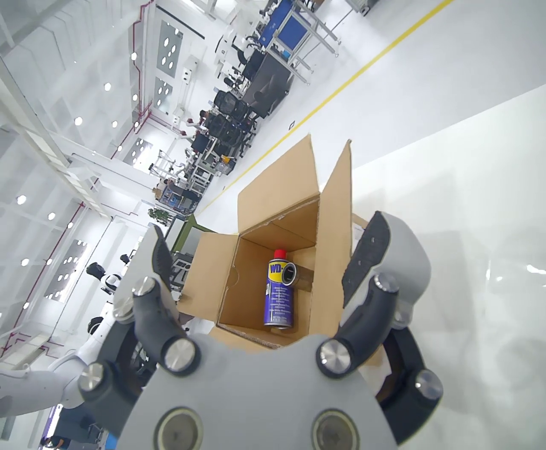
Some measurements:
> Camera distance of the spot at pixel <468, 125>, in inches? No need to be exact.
Close to 12 in.
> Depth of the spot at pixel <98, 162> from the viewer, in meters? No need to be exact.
Roughly 5.43 m from the viewpoint.
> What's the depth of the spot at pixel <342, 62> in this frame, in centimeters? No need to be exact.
Around 230 cm.
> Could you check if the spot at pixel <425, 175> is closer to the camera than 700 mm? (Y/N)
Y
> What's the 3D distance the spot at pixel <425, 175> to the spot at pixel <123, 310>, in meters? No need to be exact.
roughly 0.45 m
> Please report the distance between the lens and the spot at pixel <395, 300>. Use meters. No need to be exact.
The depth is 0.07 m.
